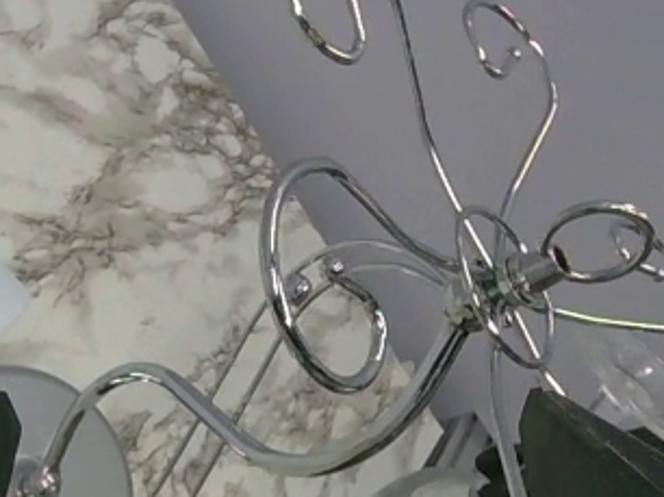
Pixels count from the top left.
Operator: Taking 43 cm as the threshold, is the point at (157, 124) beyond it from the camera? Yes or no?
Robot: yes
